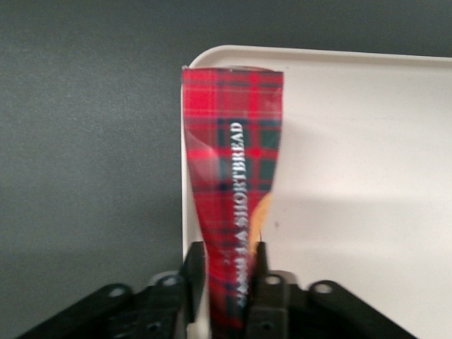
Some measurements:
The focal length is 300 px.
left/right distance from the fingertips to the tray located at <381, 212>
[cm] Looks like 11.7 cm right.
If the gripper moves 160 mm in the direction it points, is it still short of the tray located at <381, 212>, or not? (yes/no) No.
